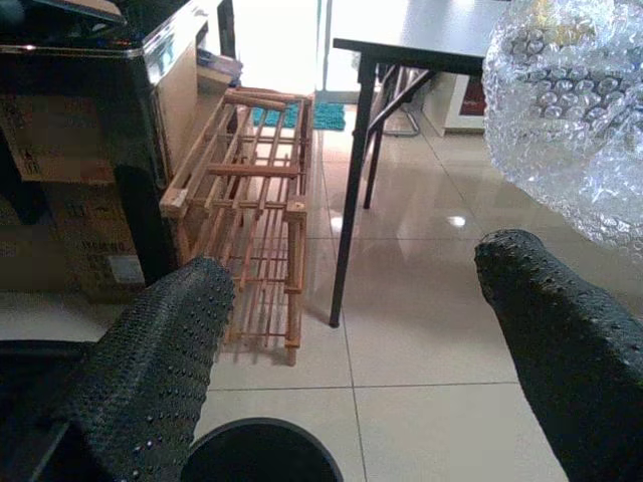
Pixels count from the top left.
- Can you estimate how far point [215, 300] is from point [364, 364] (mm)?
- 860 millimeters.
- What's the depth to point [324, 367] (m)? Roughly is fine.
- 0.89 meters.
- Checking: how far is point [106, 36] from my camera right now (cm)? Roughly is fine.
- 53 centimeters.
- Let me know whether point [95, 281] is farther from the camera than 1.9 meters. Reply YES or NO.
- NO.
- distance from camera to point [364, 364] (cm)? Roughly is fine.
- 90 centimeters.
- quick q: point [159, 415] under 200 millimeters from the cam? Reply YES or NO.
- YES.
